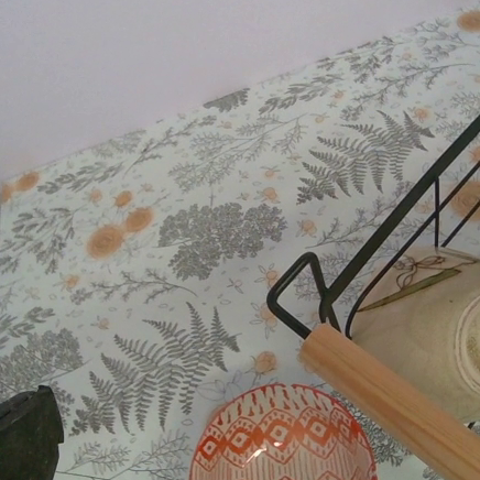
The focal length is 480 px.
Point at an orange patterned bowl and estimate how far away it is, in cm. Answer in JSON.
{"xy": [283, 455], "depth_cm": 34.0}
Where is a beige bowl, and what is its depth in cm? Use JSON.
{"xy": [445, 326], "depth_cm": 26.9}
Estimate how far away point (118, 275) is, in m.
0.467
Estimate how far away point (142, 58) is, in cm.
51.3
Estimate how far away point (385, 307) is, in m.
0.295
